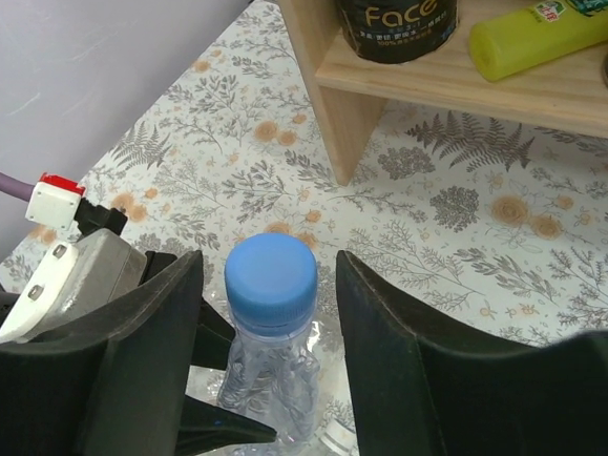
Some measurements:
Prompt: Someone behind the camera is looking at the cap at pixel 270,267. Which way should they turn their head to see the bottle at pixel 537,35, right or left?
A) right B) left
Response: A

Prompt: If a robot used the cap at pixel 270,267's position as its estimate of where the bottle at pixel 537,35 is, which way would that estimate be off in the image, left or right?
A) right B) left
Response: B

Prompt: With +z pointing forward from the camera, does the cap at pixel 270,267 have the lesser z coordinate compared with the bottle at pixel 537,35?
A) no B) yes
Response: B

